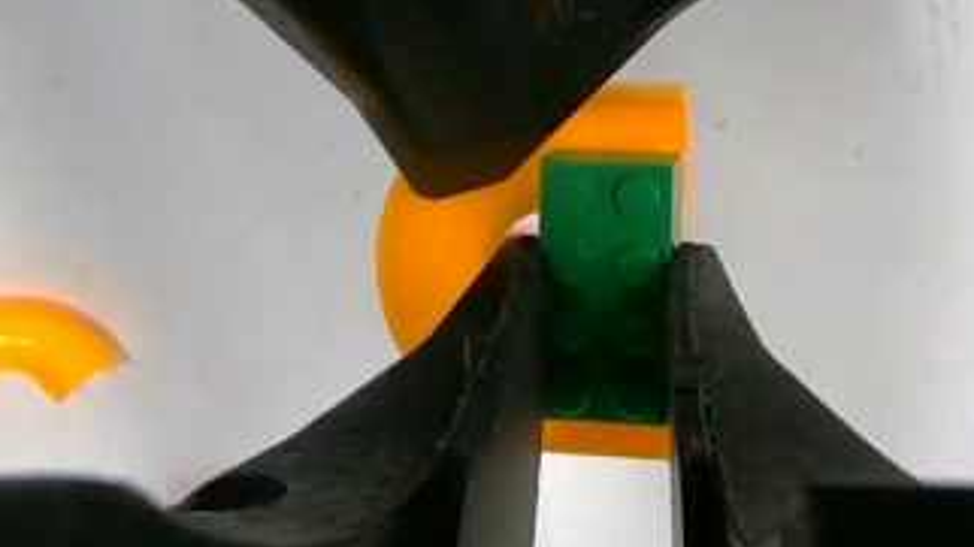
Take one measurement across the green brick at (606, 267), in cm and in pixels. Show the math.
Actual span ≈ 3.1 cm
Endpoints: (598, 417), (612, 158)
Span in pixels = √((612 - 598)² + (417 - 158)²) = 259 px
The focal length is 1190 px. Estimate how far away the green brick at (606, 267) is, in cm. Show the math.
Distance from the camera = focal length × actual span / span in pixels = 1190 × 3.1 / 259 = 14.2 cm
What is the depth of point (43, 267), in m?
0.283
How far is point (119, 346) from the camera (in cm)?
29.4
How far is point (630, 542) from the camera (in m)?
0.361
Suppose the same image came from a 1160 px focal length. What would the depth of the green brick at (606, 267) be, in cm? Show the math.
Distance from the camera = focal length × actual span / span in pixels = 1160 × 3.1 / 259 = 13.9 cm
